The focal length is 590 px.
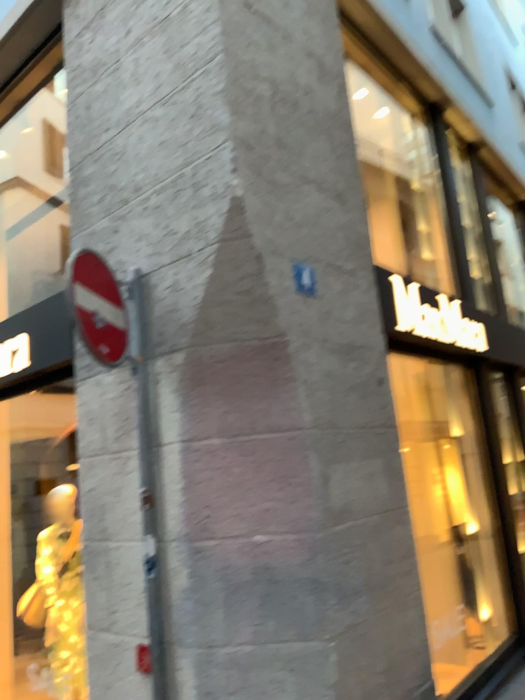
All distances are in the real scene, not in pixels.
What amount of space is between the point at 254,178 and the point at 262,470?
4.59 ft

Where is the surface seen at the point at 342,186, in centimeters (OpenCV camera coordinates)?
(49, -96, 361)

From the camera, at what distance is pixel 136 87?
3193 mm

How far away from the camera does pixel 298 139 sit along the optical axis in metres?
3.31

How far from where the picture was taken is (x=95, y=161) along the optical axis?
341 cm

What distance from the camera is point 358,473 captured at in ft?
10.1

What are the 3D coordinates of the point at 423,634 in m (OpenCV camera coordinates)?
(0.93, 1.67, 3.36)

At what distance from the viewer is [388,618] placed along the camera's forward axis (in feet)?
9.89

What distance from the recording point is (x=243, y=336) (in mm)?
2727

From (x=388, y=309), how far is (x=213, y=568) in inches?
83.0

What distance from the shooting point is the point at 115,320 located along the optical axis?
9.14 feet

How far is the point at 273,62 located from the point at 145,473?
2.30m

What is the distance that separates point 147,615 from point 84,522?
2.19ft

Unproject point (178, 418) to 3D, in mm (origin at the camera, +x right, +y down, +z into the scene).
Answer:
(-393, 357, 2768)

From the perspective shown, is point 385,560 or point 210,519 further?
point 385,560

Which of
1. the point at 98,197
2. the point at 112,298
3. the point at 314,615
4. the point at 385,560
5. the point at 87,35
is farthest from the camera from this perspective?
the point at 87,35

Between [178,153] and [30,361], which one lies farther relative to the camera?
[30,361]

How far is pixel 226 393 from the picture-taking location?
9.01ft

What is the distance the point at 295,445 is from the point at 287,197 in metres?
1.29

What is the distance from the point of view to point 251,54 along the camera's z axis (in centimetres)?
307

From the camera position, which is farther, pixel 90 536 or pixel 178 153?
pixel 90 536

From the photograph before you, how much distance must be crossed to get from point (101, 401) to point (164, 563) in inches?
36.4

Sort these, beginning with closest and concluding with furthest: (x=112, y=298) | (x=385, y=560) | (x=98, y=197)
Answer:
(x=112, y=298) → (x=385, y=560) → (x=98, y=197)
